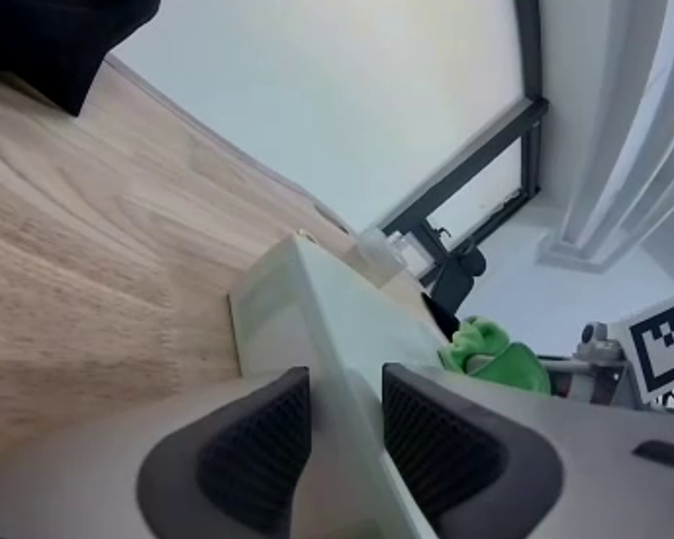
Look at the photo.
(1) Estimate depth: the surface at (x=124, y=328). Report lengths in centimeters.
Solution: ~10.5 centimeters
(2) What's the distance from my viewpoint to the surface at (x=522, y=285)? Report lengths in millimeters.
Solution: ~2537 millimeters
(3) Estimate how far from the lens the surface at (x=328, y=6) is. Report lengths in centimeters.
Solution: ~56.5 centimeters
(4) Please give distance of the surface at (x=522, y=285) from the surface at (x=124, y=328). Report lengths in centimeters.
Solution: ~304.0 centimeters
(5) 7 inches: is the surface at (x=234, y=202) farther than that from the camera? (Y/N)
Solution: Y
